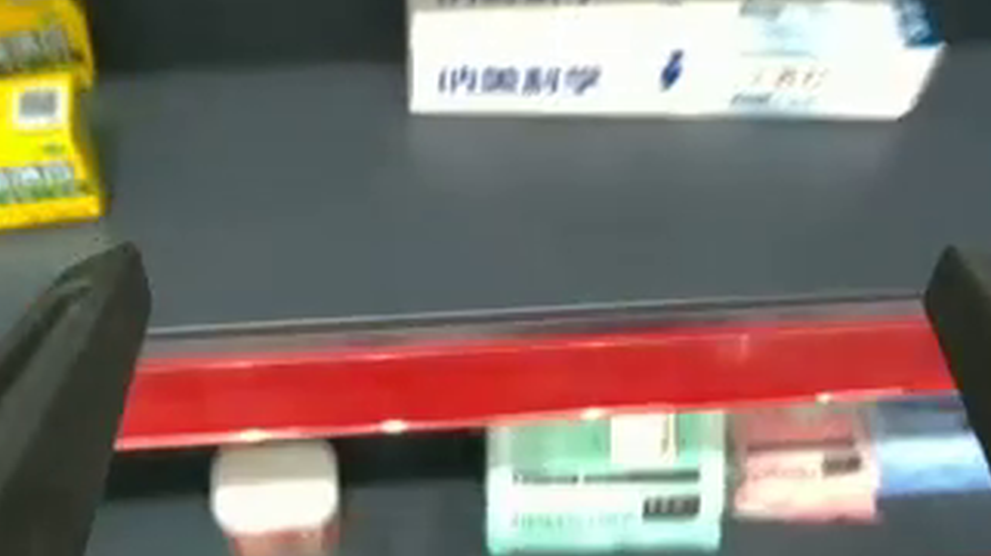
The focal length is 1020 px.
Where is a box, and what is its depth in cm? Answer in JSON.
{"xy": [637, 35], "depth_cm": 40.2}
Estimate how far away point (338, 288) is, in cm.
38.1
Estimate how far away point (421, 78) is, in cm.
41.2
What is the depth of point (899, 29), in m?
0.410
